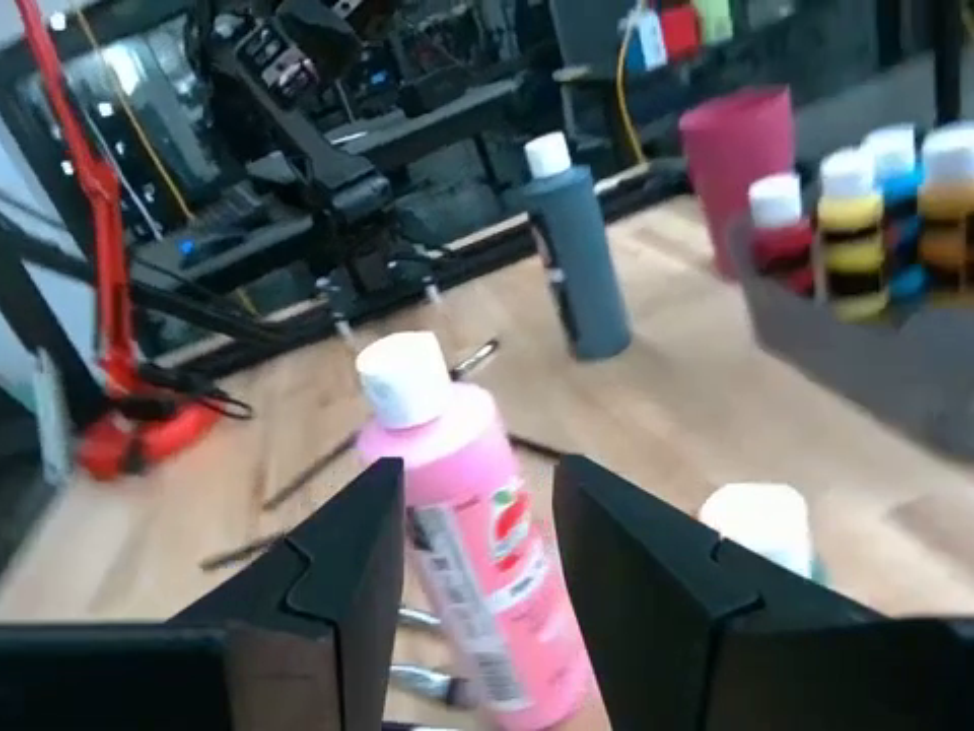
(1) If you cut out the blue bottle at (x=889, y=143) and the pink paint bottle at (x=483, y=559) and pasted them in a row keeping their left-to-right order, which would be leftmost, the blue bottle at (x=889, y=143) or the pink paint bottle at (x=483, y=559)?
Solution: the pink paint bottle
(2) Moving the center of a region of interest from the pink paint bottle at (x=483, y=559) over to the yellow bottle at (x=849, y=212), is the horizontal move to the right or left?
Solution: right
(3) If an editor dragged the two together until they overlapped, respecting occlusion by depth, which of the blue bottle at (x=889, y=143) or the pink paint bottle at (x=483, y=559) would stay fully visible?
Solution: the pink paint bottle
(4) Which way should the camera turn, left or right, for the blue bottle at (x=889, y=143) to still be visible after whatever is at the centre of the current view has left the frame?
Solution: right
